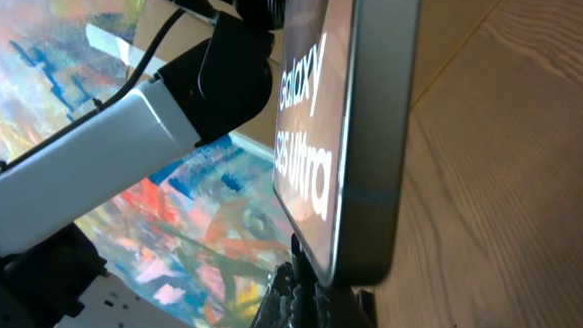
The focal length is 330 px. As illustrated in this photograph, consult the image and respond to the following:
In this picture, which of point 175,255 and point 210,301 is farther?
point 210,301

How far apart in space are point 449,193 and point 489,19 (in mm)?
363

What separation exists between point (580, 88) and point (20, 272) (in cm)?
55.2

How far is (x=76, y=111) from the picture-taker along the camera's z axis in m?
0.90

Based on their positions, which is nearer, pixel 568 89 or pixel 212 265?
pixel 568 89

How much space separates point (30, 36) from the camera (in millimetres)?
811

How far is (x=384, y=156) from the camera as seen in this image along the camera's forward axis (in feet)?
0.15

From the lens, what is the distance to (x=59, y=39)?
805mm

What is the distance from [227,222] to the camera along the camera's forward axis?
101.3 centimetres

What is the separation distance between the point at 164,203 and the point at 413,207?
75.6 centimetres

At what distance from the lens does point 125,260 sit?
3.827ft

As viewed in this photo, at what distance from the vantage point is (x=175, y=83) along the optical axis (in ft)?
0.68

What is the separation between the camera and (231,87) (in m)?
0.21

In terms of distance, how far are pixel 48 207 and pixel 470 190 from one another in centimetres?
45.1

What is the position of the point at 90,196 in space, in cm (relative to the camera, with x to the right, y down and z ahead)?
(-14.2, 2.3, 23.4)

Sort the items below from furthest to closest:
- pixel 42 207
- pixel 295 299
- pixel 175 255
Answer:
pixel 175 255
pixel 42 207
pixel 295 299

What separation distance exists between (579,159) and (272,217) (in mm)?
766

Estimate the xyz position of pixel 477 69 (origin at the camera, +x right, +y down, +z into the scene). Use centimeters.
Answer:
(31.5, -16.0, 54.8)

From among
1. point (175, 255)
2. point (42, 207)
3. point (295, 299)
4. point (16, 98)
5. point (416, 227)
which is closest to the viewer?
point (295, 299)

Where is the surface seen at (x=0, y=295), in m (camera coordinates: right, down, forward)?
(-0.212, 0.096, 0.241)

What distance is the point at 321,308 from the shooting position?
0.07m

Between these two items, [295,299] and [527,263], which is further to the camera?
[527,263]

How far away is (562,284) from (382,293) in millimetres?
263
